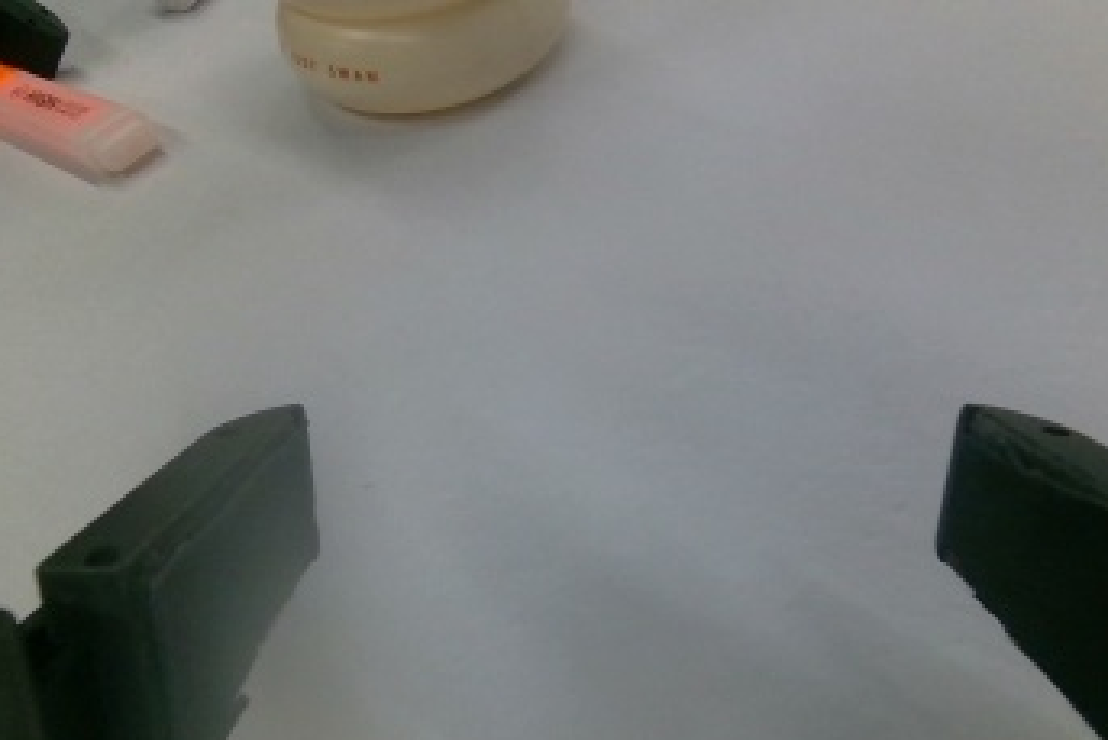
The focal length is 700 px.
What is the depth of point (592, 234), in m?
0.187
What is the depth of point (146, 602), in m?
0.058
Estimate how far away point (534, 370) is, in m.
0.162
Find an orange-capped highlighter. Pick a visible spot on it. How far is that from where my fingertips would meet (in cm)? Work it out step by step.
Where the fingertips would meet: at (616, 441), depth ≈ 11.2 cm
Orange-capped highlighter: at (56, 121), depth ≈ 23.5 cm
Forward = object depth − fingertip depth = 23.5 − 11.2 = 12.3 cm
Right of the fingertips ≈ -17.9 cm
Down from the fingertips ≈ -9.9 cm
Distance = √(forward² + right² + down²) = √(12.3² + (-17.9)² + (-9.9)²) = 23.9 cm
